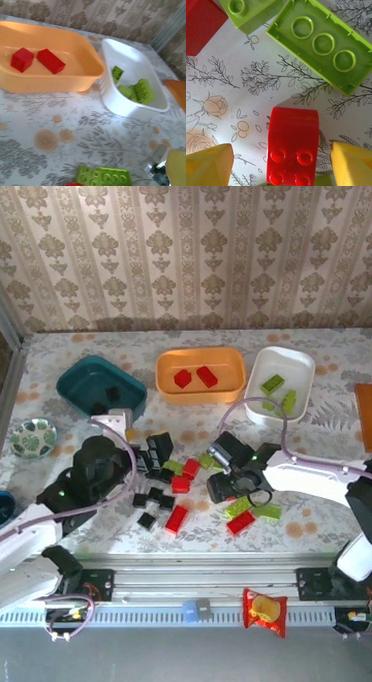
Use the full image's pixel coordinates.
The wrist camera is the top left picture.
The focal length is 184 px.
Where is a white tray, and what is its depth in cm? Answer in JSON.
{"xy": [125, 108], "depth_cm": 39.7}
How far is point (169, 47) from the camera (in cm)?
81.9
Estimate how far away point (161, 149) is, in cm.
22.7
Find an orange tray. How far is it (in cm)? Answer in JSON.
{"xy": [45, 82], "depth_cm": 34.1}
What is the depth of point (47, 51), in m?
0.441
